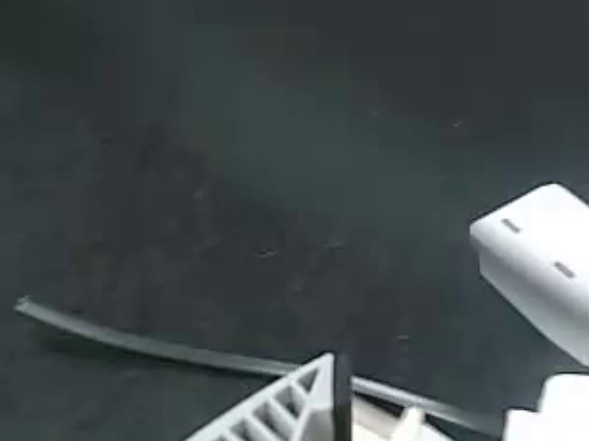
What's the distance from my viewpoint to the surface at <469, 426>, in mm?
The camera is 205 mm from the surface at <469, 426>.
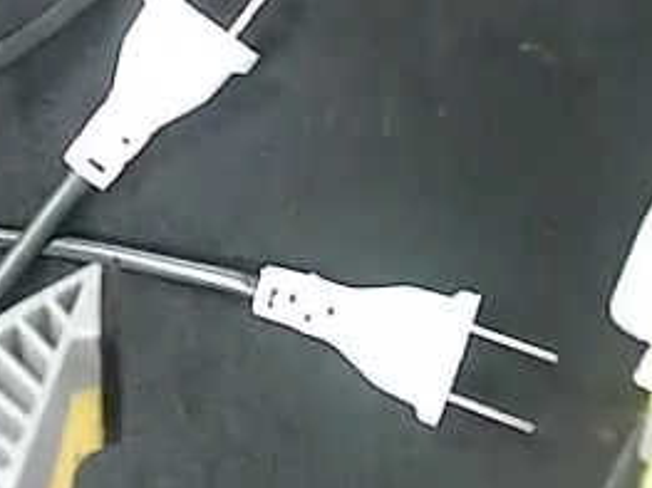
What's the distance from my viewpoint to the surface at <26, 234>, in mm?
The camera is 207 mm from the surface at <26, 234>.
